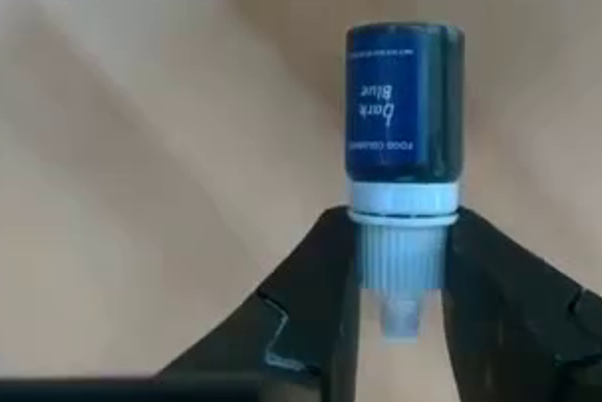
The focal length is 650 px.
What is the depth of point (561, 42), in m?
0.114
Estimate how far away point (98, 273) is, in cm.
15.1
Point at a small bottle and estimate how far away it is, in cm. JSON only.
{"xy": [404, 56], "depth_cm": 9.4}
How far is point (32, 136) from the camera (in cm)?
13.5
